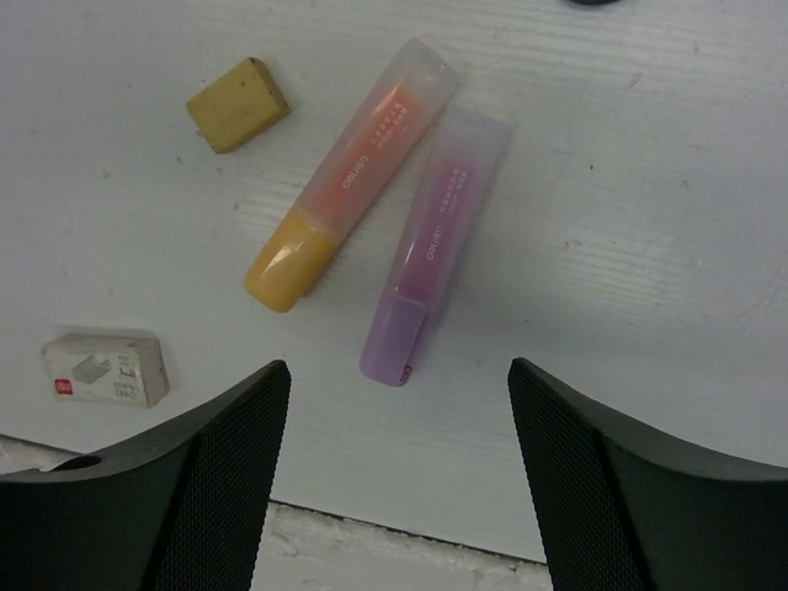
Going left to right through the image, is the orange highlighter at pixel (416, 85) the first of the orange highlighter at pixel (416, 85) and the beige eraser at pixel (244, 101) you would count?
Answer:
No.
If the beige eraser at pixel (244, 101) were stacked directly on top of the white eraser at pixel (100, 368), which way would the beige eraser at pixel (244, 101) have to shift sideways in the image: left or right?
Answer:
Left.
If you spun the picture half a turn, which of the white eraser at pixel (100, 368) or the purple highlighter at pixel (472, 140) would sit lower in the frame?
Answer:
The purple highlighter.
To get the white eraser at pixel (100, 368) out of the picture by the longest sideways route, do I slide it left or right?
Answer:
Right.
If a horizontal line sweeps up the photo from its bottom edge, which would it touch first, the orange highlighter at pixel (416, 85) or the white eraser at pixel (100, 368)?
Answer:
The white eraser.
